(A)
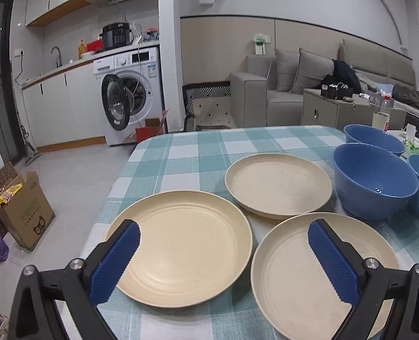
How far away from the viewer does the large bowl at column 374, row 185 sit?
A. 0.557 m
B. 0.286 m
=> B
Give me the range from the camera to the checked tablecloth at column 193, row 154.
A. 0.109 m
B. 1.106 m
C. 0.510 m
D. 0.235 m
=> C
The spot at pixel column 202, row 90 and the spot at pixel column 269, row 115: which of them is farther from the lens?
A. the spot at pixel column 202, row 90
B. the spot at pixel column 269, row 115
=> A
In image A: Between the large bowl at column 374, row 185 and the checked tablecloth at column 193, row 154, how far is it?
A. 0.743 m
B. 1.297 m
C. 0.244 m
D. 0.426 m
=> D
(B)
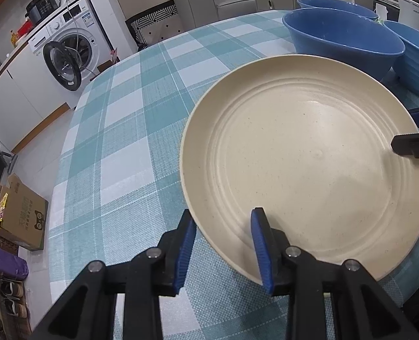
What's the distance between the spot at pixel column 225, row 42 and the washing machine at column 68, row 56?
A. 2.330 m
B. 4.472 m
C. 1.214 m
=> C
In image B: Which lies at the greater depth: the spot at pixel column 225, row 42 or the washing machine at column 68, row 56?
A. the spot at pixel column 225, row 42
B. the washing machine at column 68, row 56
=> B
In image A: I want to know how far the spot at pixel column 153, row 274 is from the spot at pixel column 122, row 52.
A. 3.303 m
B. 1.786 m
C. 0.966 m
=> B
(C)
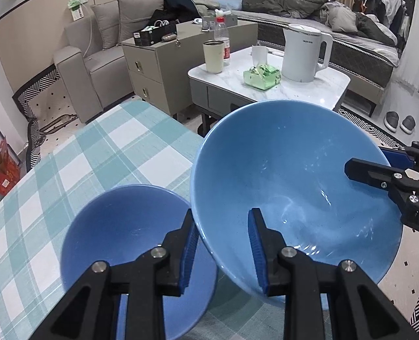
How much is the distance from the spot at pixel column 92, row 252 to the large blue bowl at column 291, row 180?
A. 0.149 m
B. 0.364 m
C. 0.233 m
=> C
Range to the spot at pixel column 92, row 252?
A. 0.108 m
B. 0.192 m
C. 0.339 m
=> B
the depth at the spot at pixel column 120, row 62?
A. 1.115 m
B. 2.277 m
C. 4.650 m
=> A
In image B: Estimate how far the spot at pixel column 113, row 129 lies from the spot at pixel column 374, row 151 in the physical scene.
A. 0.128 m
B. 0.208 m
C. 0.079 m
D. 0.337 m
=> D
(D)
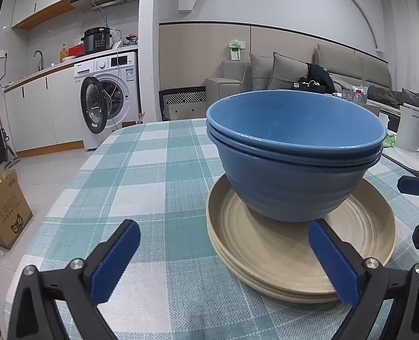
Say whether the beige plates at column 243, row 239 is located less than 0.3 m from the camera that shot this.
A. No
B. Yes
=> B
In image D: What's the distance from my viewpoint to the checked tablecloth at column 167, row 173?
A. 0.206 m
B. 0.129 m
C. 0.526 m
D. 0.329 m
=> D
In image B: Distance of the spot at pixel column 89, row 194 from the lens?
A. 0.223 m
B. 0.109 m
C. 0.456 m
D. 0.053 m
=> A
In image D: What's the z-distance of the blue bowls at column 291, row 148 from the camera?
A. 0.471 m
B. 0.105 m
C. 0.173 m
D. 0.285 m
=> B
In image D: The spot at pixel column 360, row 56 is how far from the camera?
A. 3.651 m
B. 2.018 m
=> B
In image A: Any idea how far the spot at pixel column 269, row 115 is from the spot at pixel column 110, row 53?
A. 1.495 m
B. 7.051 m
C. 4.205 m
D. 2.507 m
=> A
